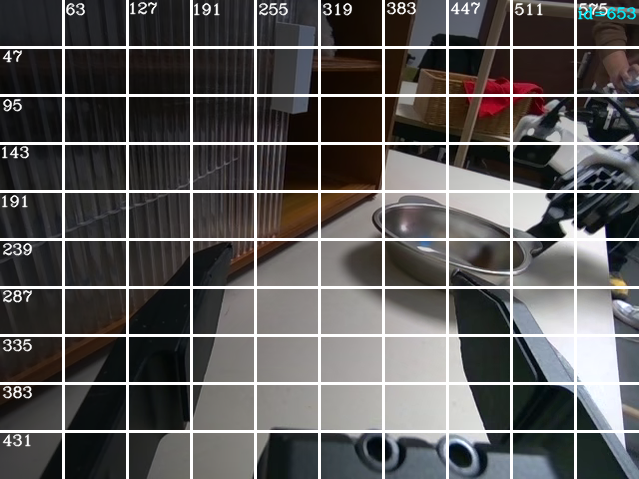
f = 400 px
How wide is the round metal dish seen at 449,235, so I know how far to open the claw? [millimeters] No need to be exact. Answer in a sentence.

The breadth of the round metal dish seen at 449,235 is about 128 mm.

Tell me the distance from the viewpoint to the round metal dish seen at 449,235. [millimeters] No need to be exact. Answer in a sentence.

In camera coordinates, the round metal dish seen at 449,235 has a depth of 411 mm.

